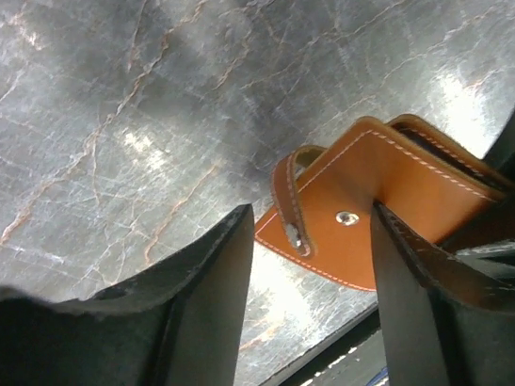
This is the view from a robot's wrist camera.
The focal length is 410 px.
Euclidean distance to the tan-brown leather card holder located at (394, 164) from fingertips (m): 0.04
